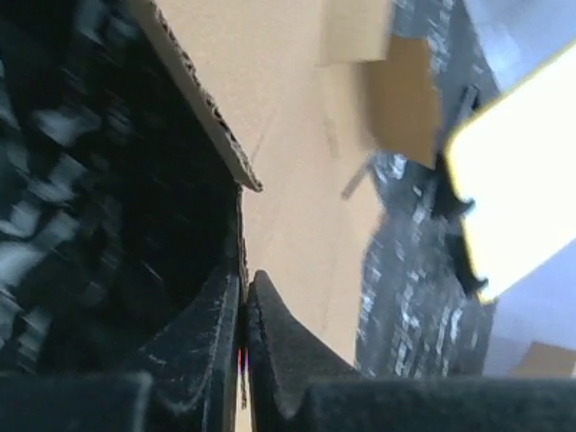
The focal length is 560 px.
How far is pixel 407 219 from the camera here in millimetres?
489

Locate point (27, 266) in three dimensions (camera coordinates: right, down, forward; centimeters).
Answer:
(-8.6, 1.7, 18.0)

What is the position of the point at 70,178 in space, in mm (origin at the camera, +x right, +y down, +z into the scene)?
(-75, -13, 189)

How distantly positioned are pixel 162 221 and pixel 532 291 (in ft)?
2.754

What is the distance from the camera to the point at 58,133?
183 millimetres

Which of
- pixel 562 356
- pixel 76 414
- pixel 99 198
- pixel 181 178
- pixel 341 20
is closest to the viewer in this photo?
pixel 76 414

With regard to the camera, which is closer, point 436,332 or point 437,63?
point 437,63

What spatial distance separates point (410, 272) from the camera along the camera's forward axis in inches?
20.33

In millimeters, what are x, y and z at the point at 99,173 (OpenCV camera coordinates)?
(-68, -15, 199)

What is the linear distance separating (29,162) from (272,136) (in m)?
0.123

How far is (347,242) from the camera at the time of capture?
14.70 inches

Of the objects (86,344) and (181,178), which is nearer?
(86,344)

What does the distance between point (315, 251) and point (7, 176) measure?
19.0 centimetres

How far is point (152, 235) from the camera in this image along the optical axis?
22.7cm

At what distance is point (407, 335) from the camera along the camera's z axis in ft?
1.750

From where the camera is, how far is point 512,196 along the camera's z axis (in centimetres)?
56.0

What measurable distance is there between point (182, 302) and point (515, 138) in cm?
36.9

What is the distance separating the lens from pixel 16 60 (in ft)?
0.546

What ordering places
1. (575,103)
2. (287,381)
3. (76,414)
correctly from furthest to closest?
(575,103) → (287,381) → (76,414)

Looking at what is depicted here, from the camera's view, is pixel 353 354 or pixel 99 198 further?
pixel 353 354

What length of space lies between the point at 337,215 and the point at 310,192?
46mm

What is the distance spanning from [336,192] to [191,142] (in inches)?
5.10

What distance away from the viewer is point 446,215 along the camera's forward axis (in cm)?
51.1
